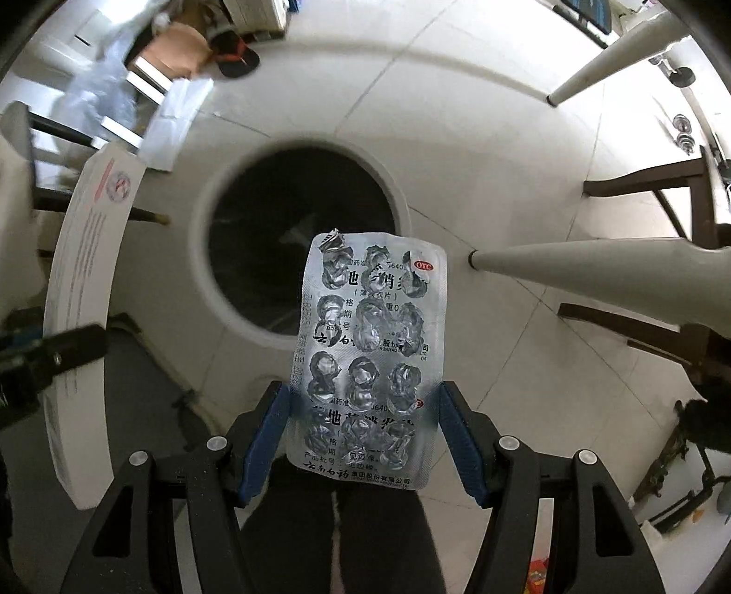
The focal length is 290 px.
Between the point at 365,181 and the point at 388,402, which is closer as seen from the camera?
the point at 388,402

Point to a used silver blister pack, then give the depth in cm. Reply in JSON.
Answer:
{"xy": [369, 359], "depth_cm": 9.9}

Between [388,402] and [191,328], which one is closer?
[388,402]

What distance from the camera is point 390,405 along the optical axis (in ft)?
0.31

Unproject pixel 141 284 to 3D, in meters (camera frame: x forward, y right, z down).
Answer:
(0.526, -0.528, -0.038)

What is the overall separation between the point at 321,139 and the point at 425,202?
317 millimetres

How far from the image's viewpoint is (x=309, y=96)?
1.651 feet

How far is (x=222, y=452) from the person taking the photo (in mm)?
59

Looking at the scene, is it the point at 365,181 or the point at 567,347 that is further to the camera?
the point at 567,347

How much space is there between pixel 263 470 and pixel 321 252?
79 millimetres

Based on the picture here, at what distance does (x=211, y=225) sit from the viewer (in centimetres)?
28.8

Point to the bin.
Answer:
[325,198]

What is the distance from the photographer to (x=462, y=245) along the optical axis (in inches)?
22.06

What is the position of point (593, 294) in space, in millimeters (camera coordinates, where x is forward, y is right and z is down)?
(259, 268, -7)

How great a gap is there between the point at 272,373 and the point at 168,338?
27.0cm

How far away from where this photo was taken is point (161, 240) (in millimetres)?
520

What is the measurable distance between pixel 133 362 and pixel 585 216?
1.15m

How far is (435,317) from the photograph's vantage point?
103mm

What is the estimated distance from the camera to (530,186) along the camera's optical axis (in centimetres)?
54.6
